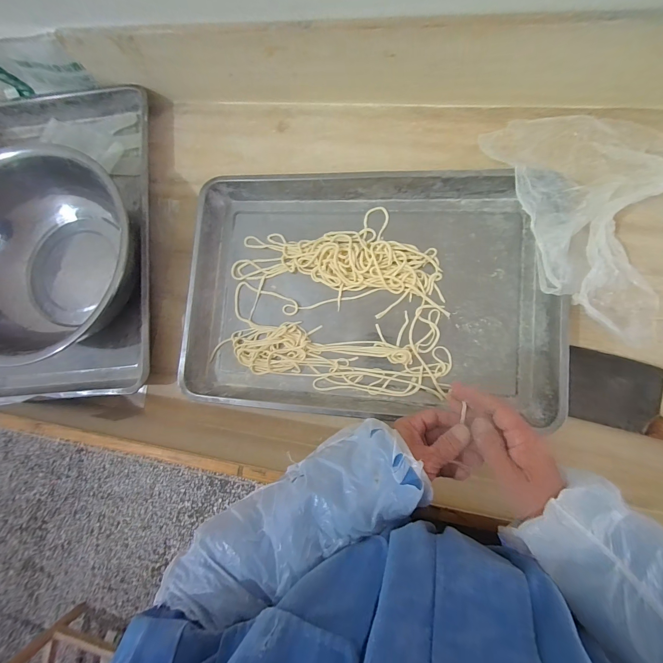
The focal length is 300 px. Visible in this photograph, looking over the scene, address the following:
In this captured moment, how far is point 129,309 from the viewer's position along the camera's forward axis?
0.547 m

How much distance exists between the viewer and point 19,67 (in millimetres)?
589

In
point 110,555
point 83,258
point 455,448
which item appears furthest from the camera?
point 110,555

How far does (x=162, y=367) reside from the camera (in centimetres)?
57.0

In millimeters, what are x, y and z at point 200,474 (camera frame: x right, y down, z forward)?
(-586, 640, 1326)

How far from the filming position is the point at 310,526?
274 mm

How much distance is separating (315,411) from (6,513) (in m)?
1.816

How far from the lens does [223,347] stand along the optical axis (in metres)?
0.540

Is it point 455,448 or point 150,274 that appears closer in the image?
point 455,448

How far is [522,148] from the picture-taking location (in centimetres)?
49.0

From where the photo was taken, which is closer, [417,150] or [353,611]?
[353,611]

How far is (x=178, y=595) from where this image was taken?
10.53 inches

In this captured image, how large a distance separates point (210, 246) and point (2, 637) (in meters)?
1.986

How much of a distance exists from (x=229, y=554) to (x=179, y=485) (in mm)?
1293

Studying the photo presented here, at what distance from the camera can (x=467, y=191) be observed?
1.586 ft

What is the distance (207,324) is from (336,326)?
0.234m

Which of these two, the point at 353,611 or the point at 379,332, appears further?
the point at 379,332

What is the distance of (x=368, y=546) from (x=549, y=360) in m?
0.366

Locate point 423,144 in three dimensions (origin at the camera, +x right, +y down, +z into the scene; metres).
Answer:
(0.163, -0.331, 0.526)

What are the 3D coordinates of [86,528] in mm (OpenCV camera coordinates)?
(-1083, 870, 1312)

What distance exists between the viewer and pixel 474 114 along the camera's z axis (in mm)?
514

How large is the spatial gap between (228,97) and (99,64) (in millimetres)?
229

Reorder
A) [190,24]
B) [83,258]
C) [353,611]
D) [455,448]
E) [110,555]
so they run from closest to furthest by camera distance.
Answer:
[353,611], [455,448], [190,24], [83,258], [110,555]
